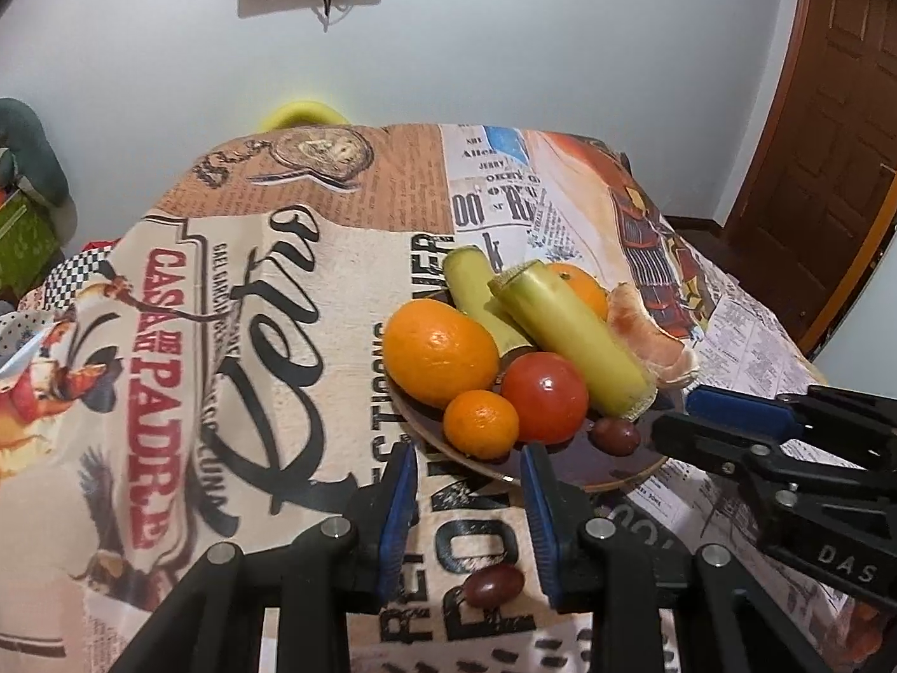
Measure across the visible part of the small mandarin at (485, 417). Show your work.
Real size: about 3.0 cm
Edges: (465, 454), (498, 394)
Size in pixels = sqrt((498 - 465)^2 + (454 - 394)^2) = 68 px
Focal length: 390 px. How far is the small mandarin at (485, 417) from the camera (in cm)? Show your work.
Distance from the camera = focal length * real size / size in pixels = 390 * 3.0 / 68 = 17.2 cm
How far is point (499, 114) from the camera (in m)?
1.137
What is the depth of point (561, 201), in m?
0.406
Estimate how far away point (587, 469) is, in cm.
18.4
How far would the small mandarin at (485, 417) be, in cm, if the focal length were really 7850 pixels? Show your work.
Distance from the camera = focal length * real size / size in pixels = 7850 * 3.0 / 68 = 346.3 cm
